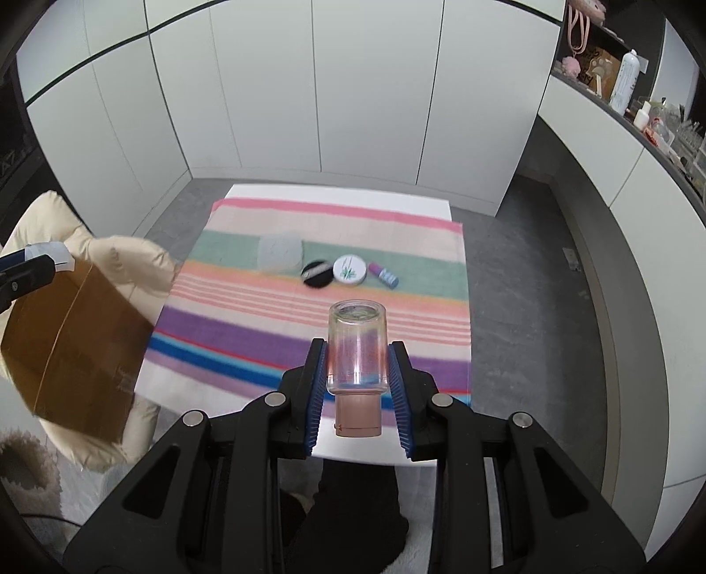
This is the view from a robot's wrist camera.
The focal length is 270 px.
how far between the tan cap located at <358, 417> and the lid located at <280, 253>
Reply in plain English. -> Straight line: 40.1 cm.
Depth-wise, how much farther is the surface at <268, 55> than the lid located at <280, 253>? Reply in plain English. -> 32.5 cm, approximately.
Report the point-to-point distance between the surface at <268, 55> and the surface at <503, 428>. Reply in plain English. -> Roughly 127.9 cm in a straight line.
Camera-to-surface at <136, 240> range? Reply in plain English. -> Maybe 43.6 cm.
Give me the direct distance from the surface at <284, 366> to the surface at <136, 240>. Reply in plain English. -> Around 41.8 cm, point to point.
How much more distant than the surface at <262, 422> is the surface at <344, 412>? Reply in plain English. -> The surface at <344, 412> is 4.6 cm farther back.
